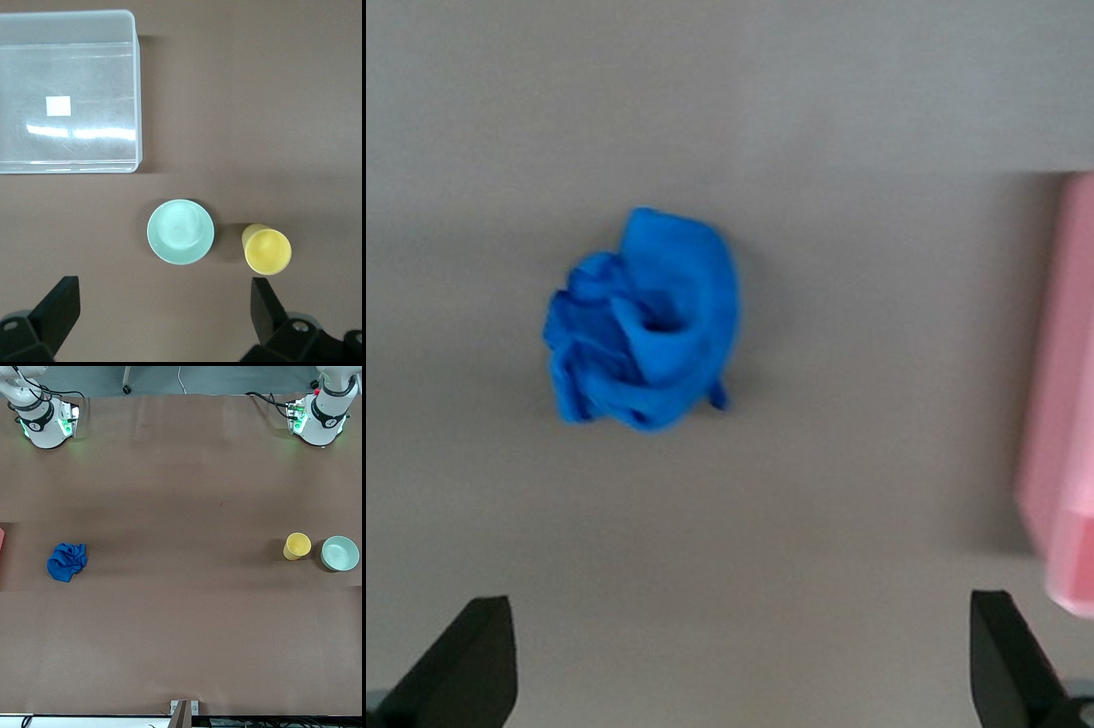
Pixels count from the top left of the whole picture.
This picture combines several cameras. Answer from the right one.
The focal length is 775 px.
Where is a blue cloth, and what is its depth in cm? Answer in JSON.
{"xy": [643, 317], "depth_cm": 43.1}
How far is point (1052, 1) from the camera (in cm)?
42.8
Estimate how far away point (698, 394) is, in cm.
44.2
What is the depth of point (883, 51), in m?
0.43
